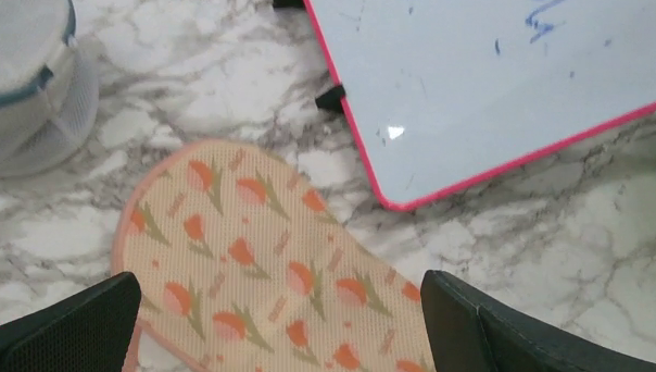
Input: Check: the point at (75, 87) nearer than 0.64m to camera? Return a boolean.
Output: True
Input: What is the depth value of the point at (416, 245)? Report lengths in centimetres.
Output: Approx. 42.8cm.
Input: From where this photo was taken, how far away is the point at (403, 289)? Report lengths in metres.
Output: Approx. 0.393m.
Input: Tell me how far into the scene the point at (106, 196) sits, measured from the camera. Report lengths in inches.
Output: Approx. 17.0in.
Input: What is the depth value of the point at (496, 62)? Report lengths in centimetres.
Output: Approx. 41.0cm.
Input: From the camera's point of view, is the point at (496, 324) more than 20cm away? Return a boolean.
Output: False
